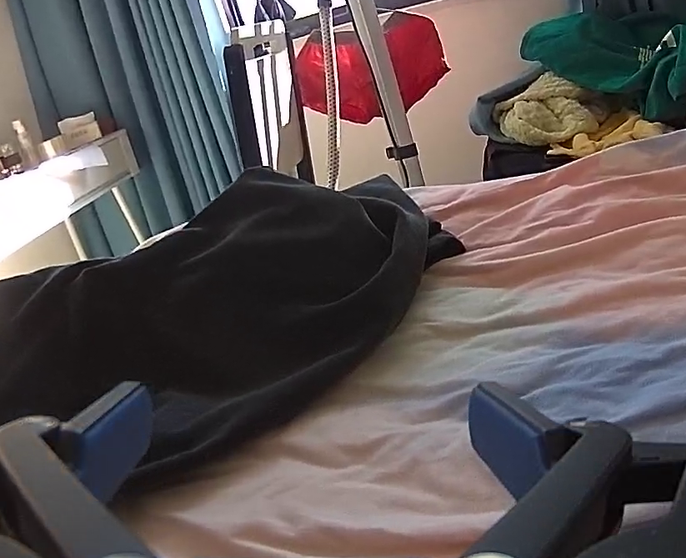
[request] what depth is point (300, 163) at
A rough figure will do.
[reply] The camera is 62 in from point (300, 163).
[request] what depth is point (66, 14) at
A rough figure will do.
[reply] The camera is 79 in from point (66, 14).
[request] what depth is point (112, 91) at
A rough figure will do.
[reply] The camera is 83 in from point (112, 91).
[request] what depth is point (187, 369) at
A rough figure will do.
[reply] The camera is 21 in from point (187, 369).
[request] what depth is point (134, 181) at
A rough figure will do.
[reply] The camera is 87 in from point (134, 181).
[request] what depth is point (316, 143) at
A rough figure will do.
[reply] The camera is 71 in from point (316, 143).
